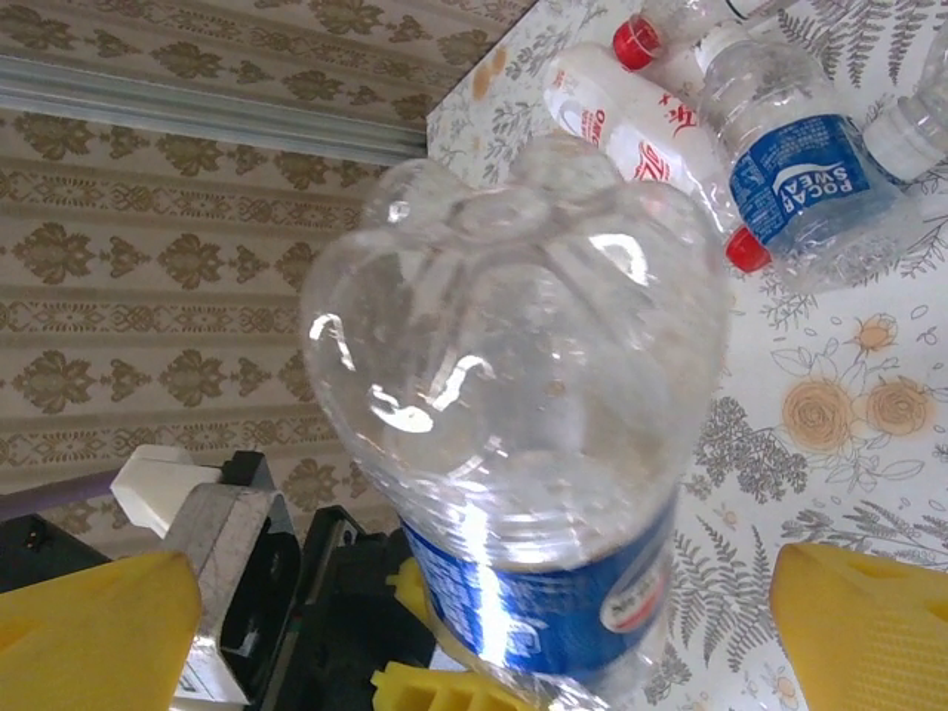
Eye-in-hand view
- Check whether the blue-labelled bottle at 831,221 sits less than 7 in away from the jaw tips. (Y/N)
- N
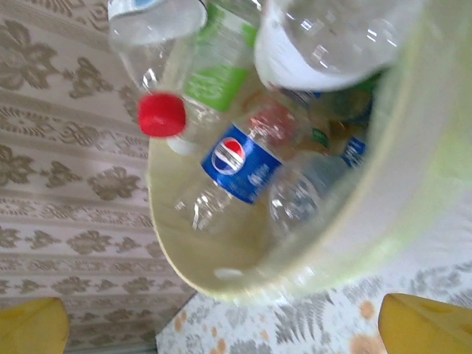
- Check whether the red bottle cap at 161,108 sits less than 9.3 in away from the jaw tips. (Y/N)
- Y
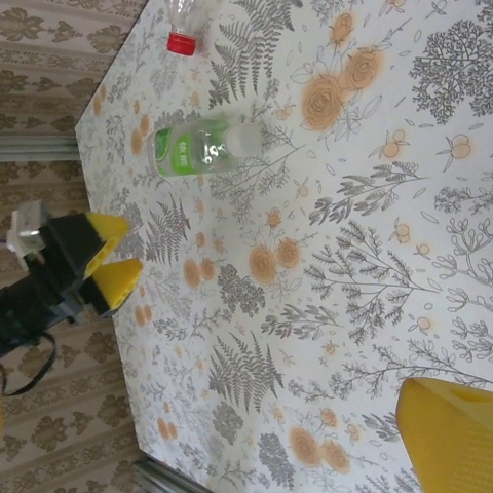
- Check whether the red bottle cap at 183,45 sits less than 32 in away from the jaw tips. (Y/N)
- Y
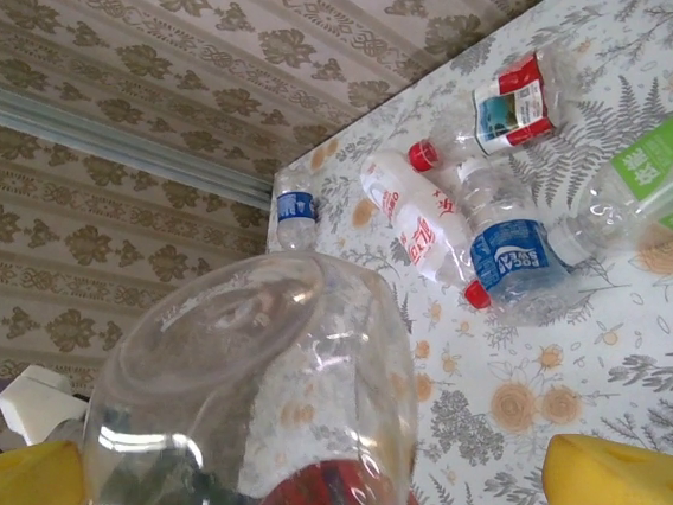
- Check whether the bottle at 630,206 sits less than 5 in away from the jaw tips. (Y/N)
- N
